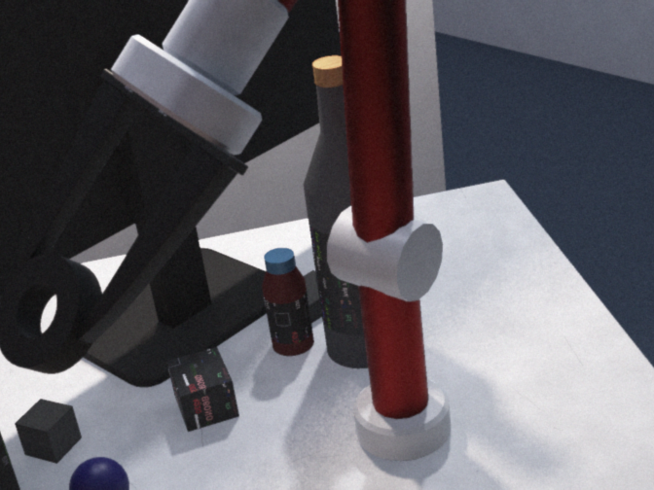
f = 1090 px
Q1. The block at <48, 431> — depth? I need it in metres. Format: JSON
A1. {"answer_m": 0.967}

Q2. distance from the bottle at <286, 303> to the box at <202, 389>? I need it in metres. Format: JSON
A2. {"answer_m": 0.126}

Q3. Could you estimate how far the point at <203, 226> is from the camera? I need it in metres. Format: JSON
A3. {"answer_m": 1.683}

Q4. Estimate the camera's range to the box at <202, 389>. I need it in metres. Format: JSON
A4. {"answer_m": 0.986}

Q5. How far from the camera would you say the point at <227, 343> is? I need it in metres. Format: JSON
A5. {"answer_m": 1.120}

